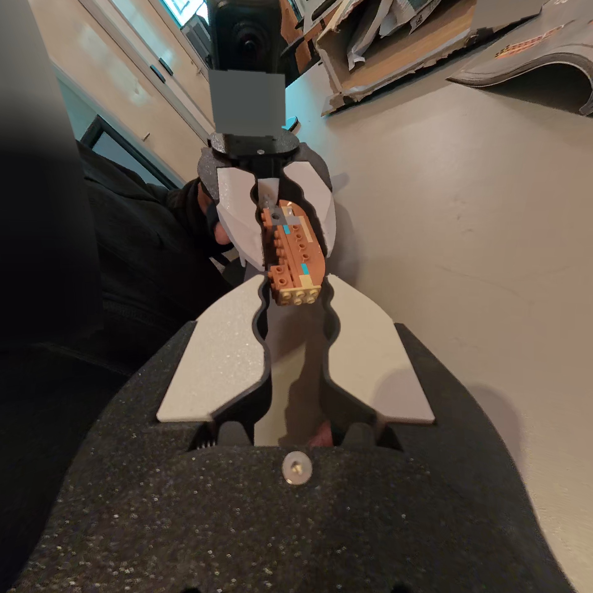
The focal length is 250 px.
Taking 60 centimeters as the threshold, is the torn cardboard box at x=369, y=64 beyond it from the camera?
Answer: No
Estimate the camera's range to the open booklet at x=529, y=64.
Answer: About 18.6 centimeters from the camera.
What depth would a depth sensor at the camera report for the point at x=355, y=67?
Answer: 43.7 centimeters from the camera.
is the point at x=323, y=241 further away than 33 centimeters from cam
Answer: No
